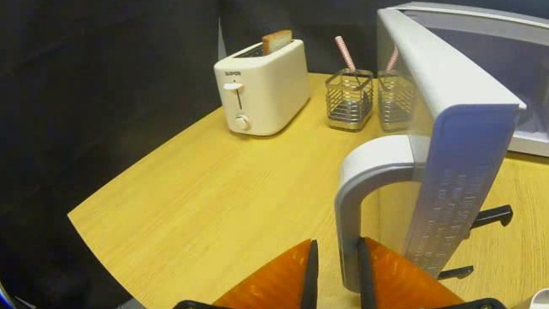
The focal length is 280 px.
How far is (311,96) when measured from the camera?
2.162ft

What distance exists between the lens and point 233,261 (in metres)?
0.311

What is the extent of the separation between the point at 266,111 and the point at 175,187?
0.748ft

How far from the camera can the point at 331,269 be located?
0.895 ft

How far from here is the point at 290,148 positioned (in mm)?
496

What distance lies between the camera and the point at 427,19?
0.286 metres

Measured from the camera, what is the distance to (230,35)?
980 millimetres

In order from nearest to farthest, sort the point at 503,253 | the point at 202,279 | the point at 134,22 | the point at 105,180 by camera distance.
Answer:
the point at 503,253
the point at 202,279
the point at 134,22
the point at 105,180

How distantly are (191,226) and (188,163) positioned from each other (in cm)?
18.0

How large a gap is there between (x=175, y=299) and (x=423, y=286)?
295mm

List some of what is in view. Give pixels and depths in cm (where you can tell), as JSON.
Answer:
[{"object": "counter", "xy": [212, 207], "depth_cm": 40.3}, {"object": "door handle", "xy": [357, 190]}]

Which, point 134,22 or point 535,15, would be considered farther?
point 134,22

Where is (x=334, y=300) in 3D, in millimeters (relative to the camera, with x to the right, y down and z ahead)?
(50, 171, 240)

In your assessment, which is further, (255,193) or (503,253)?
(255,193)

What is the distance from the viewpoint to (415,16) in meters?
0.294

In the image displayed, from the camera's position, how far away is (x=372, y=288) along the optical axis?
93mm

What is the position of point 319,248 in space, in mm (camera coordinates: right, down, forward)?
(47, 126, 302)

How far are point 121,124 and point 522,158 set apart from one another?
1.042 metres
